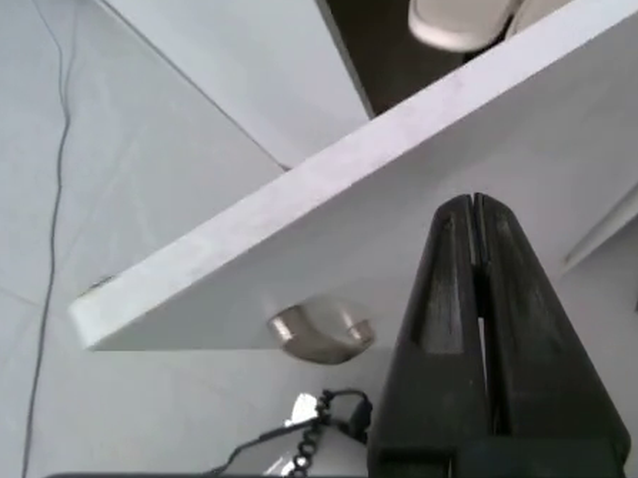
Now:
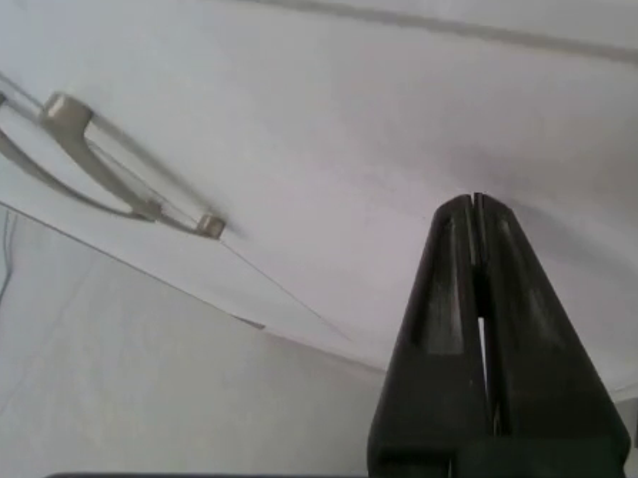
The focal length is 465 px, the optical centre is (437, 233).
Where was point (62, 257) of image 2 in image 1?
[115, 108]
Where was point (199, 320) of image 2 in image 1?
[244, 174]
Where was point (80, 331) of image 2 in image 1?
[137, 176]
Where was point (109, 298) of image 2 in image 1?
[161, 149]
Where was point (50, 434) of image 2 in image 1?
[118, 262]
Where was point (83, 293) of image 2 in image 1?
[137, 142]
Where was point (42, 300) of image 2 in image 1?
[100, 146]
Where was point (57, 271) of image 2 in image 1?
[112, 121]
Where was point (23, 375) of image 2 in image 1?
[90, 211]
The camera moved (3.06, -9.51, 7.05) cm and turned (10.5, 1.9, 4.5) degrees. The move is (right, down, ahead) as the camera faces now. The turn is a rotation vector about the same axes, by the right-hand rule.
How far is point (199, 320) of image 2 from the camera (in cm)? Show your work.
In image 1: (244, 174)
Lens distortion: small
With the camera's turn undone = (244, 174) rotated by (-10.5, -1.9, -4.5) degrees = (226, 275)
Parallax in y = 275 - 320 = -45 px
Pixels from centre = 275 - 233 = 42 px
Depth = (focal length * move down - pixels from centre * move ahead) / parallax = (465 * (-9.51) - 42 * 7.05) / (-45) = (-4422.15 - 296.1) / (-45) = -4718.25 / (-45) = 104.8 cm
